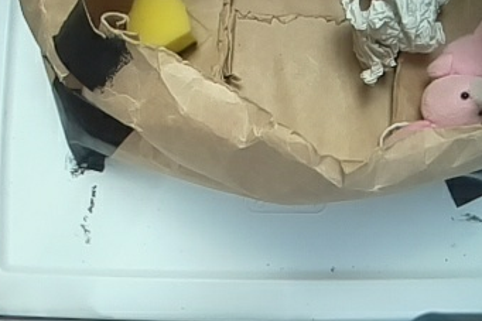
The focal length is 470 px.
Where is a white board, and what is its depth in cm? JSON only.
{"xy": [270, 259], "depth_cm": 28.5}
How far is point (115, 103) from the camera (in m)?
0.186
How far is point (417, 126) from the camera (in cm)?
26.2
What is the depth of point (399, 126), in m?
0.274
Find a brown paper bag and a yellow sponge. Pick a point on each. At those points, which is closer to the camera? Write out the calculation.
Brown paper bag: pixel (242, 150), depth: about 16.9 cm
Yellow sponge: pixel (161, 13), depth: about 26.6 cm
Compare the depths: 16.9 < 26.6
Closer to the camera: brown paper bag
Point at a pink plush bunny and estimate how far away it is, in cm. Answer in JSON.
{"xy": [467, 82], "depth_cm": 25.2}
